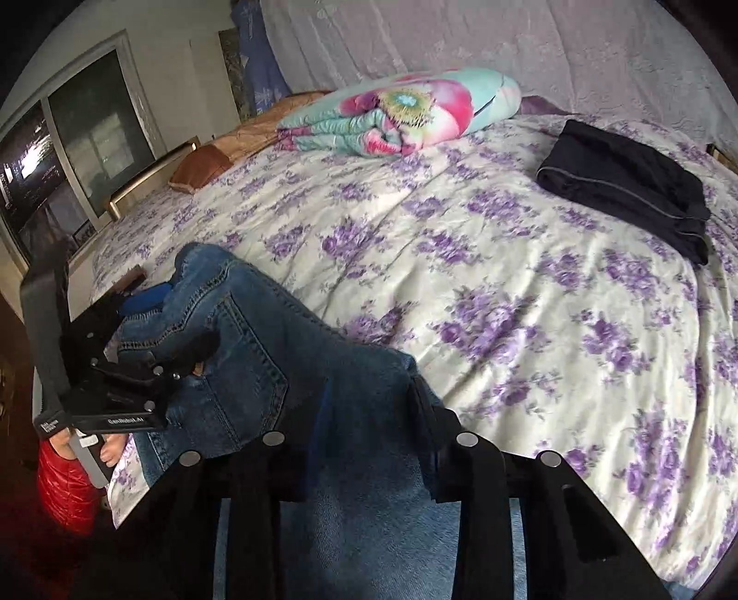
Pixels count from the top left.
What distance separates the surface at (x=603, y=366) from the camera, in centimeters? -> around 13.2 cm
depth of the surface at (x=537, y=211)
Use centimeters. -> around 25.4 cm
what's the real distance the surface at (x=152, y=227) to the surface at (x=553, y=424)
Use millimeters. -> around 745 mm
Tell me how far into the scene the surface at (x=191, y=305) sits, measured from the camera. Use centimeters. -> around 20.2 cm
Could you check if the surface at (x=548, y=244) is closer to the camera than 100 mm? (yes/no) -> no
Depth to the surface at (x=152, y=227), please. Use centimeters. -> around 48.4 cm
